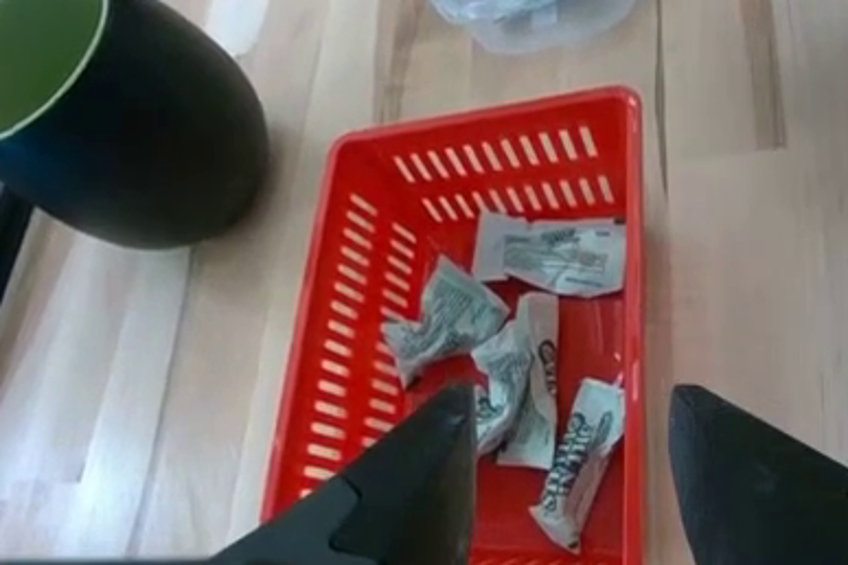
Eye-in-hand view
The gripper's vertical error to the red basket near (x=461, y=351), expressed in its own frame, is 5.4 cm down.
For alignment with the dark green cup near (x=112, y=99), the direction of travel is left.
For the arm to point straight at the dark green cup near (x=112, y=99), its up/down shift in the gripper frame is 3.4 cm up.
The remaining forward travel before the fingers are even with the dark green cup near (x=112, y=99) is 16.9 cm.
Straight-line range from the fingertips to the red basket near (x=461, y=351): 15.4 cm.
